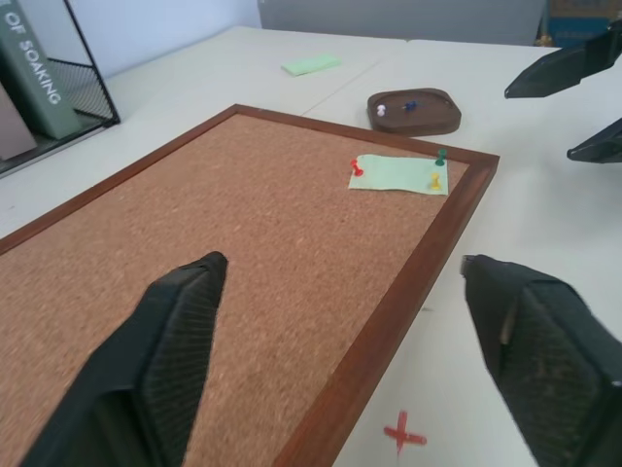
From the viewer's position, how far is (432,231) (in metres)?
0.25

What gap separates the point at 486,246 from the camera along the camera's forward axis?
0.832 feet

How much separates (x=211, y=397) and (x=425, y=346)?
112mm

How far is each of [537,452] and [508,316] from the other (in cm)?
2.6

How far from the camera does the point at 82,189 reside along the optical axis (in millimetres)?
364

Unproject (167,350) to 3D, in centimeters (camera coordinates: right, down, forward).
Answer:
(-2.5, 2.0, 6.5)

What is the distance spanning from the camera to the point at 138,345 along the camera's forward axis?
63mm

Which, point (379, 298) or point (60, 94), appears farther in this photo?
point (60, 94)

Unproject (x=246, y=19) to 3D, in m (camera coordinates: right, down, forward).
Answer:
(-0.165, -0.544, 0.955)

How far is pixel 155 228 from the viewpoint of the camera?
0.929 feet

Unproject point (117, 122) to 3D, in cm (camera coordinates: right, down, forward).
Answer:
(-24.5, -14.2, 47.5)

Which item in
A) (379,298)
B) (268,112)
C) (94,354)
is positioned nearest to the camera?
(94,354)

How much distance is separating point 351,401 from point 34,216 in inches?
12.80

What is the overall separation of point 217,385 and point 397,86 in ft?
1.41

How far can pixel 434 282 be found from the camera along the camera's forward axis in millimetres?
233

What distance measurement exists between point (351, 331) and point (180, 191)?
19.7 centimetres

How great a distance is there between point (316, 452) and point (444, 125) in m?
0.32

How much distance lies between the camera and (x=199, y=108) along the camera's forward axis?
1.608 ft

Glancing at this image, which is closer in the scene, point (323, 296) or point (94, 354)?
point (94, 354)

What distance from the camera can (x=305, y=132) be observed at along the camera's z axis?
37.8 centimetres

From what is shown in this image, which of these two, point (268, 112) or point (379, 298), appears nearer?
point (379, 298)

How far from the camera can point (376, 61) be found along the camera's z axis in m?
0.57

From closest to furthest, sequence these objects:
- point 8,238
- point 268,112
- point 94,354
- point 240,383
point 94,354 → point 240,383 → point 8,238 → point 268,112
